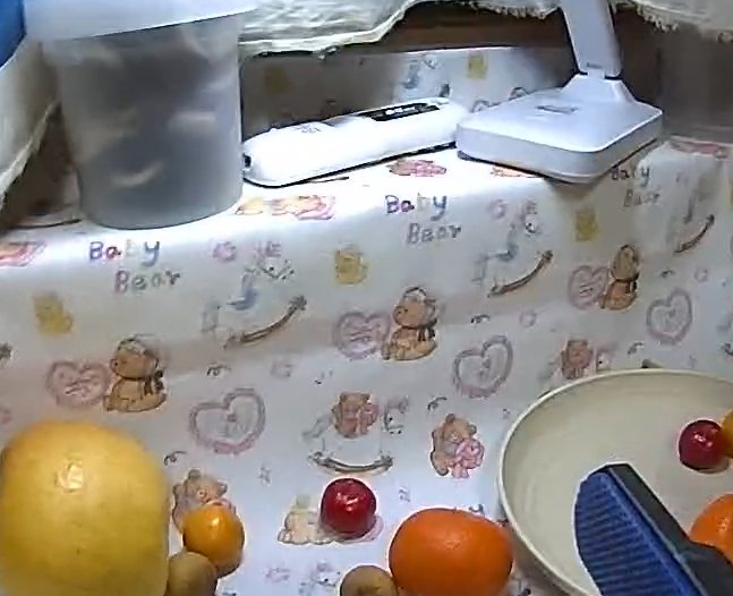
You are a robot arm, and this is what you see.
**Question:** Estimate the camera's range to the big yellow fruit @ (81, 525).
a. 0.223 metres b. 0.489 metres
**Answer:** a

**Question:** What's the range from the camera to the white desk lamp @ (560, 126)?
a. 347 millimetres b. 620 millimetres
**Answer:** a

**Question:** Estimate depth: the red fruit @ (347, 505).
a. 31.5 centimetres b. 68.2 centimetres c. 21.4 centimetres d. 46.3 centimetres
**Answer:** a

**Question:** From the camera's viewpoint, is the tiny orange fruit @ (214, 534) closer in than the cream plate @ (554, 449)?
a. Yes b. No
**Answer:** a

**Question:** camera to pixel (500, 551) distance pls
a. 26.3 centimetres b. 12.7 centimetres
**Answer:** a

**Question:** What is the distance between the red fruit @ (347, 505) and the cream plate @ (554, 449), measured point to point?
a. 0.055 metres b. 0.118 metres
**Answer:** b

